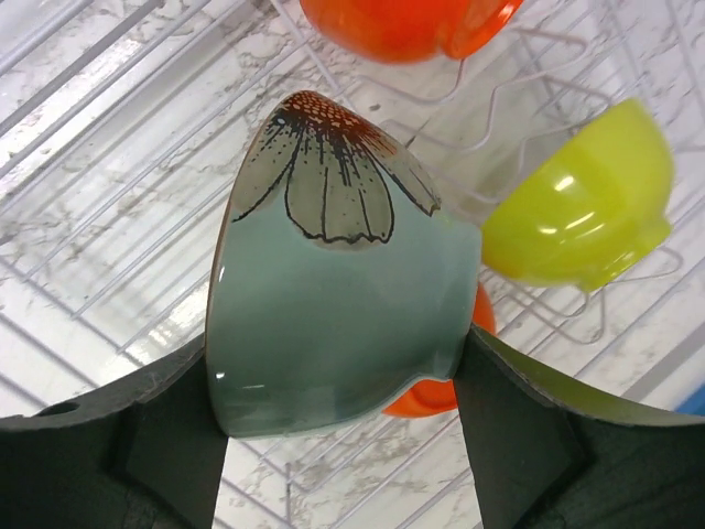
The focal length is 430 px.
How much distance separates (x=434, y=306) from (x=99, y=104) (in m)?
0.22

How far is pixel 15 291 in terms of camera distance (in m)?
0.24

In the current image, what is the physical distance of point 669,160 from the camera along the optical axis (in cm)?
20.1

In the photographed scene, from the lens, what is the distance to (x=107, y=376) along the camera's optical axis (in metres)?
0.27

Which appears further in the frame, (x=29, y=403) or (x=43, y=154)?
(x=29, y=403)

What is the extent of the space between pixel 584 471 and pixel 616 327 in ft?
1.20

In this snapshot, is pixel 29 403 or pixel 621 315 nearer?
pixel 29 403

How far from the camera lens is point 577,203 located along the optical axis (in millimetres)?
189

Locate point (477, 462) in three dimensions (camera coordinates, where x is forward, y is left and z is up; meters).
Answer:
(0.116, -0.034, -0.053)

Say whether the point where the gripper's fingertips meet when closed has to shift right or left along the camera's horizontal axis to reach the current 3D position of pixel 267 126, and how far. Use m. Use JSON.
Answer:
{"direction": "left", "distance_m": 0.019}

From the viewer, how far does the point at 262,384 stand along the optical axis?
107mm

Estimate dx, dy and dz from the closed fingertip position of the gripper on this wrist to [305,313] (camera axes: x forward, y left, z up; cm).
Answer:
(-4.6, 0.9, 0.9)

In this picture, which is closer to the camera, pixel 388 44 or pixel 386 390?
pixel 386 390

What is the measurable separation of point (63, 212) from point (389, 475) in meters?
0.30

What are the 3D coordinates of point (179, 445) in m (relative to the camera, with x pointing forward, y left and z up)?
(0.092, 0.037, -0.039)

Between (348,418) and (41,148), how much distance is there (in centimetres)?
22.2

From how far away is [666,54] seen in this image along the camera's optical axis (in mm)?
308

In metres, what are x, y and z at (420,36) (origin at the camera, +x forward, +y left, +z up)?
(0.171, -0.028, 0.091)

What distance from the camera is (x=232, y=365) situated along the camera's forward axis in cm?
10.5

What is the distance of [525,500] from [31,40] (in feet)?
0.92

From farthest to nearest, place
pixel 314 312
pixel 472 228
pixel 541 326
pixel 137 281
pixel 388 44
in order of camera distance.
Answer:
pixel 541 326 → pixel 137 281 → pixel 388 44 → pixel 472 228 → pixel 314 312

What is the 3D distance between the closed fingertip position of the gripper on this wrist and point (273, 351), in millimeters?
48

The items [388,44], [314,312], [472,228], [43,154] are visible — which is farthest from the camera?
[43,154]

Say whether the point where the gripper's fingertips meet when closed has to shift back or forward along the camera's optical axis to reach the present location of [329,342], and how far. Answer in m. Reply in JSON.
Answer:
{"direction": "back", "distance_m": 0.043}

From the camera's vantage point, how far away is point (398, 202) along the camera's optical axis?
11.6 cm

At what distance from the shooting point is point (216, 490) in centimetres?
11.8

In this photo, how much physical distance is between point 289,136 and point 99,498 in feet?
0.28
